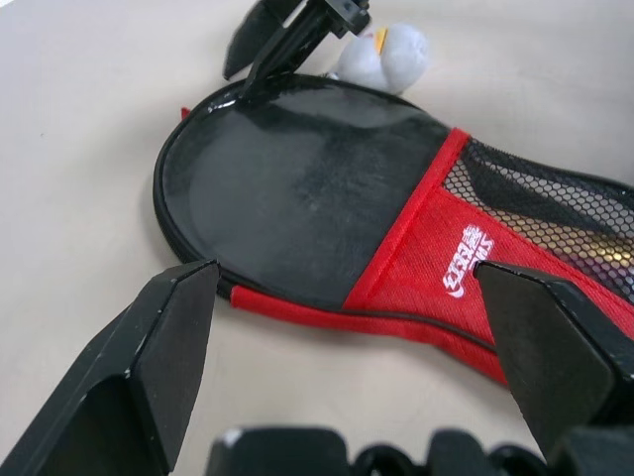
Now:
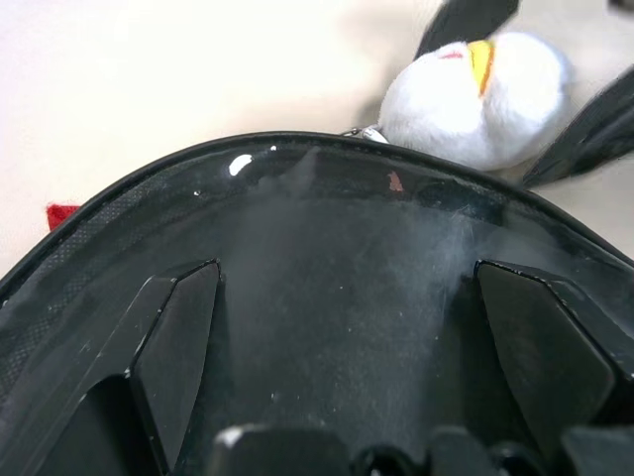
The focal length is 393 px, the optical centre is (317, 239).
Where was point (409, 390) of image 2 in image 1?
[359, 198]
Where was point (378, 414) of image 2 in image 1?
[345, 205]
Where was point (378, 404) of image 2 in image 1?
[346, 203]
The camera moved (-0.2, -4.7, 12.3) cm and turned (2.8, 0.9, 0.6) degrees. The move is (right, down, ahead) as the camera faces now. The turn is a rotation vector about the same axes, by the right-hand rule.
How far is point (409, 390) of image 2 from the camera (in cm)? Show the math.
In image 1: (359, 198)
Lens distortion: small
Without the rotation = (359, 198) rotated by (-2.8, -0.9, -0.6) degrees = (352, 217)
Parallax in y = 217 - 390 = -173 px
Pixels from centre = 217 - 239 = -22 px
Depth = (focal length * move down - pixels from centre * move ahead) / parallax = (393 * (-4.7) - (-22) * 12.3) / (-173) = (-1847.1 - (-270.6)) / (-173) = -1576.5 / (-173) = 9.1 cm
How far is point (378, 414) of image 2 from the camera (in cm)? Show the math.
In image 1: (345, 205)
Lens distortion: small
Without the rotation = (345, 205) rotated by (-2.8, -0.9, -0.6) degrees = (338, 224)
Parallax in y = 224 - 414 = -190 px
Pixels from centre = 224 - 239 = -15 px
Depth = (focal length * move down - pixels from centre * move ahead) / parallax = (393 * (-4.7) - (-15) * 12.3) / (-190) = (-1847.1 - (-184.5)) / (-190) = -1662.6 / (-190) = 8.8 cm
